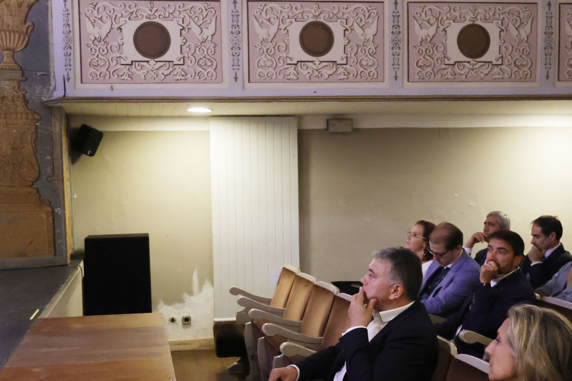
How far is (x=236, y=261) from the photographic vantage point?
635 cm

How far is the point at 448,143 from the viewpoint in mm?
6882

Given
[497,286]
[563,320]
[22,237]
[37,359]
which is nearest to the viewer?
[563,320]

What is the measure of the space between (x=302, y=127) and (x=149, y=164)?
144cm

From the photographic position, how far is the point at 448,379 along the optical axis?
2.37m

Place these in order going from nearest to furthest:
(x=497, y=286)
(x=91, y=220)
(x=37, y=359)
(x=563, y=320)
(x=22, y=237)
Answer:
(x=563, y=320), (x=37, y=359), (x=497, y=286), (x=22, y=237), (x=91, y=220)

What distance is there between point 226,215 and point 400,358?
409 cm

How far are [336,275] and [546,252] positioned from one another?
89.0 inches

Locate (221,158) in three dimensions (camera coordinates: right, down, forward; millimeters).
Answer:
(-571, -282, 6303)

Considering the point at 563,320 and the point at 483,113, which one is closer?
the point at 563,320

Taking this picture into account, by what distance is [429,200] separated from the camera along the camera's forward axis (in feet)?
22.6

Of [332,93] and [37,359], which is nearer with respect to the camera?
[37,359]

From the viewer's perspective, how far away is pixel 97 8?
206 inches

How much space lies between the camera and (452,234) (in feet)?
14.3

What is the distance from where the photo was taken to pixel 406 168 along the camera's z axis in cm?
683

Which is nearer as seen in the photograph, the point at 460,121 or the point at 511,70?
the point at 511,70

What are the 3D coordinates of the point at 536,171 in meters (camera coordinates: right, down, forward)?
(2.45, -0.18, 7.01)

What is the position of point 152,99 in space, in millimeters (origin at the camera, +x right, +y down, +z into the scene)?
(-990, -674, 5295)

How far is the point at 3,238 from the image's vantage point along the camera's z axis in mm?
5111

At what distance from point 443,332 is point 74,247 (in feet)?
11.8

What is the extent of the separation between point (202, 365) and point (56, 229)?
1.55 meters

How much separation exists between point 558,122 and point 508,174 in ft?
2.22

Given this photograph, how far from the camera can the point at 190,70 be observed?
211 inches
